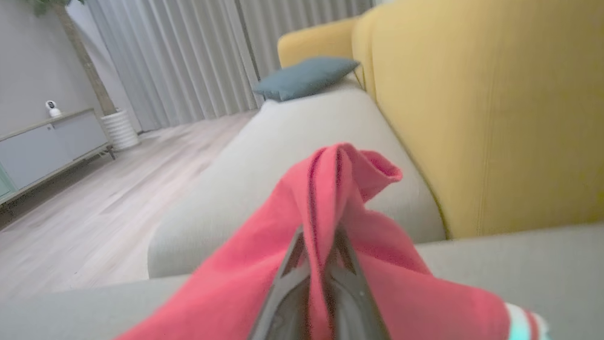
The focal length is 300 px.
far object the surface at (x=170, y=94) vs the surface at (x=602, y=148)	surface at (x=170, y=94)
farther one between the surface at (x=136, y=202) and the surface at (x=243, y=15)	surface at (x=243, y=15)
camera-to-surface at (x=139, y=18) distance (m)	3.47
the surface at (x=209, y=128) depth (from camera) (m)	3.25
distance from camera to the surface at (x=115, y=108) (m)	3.34
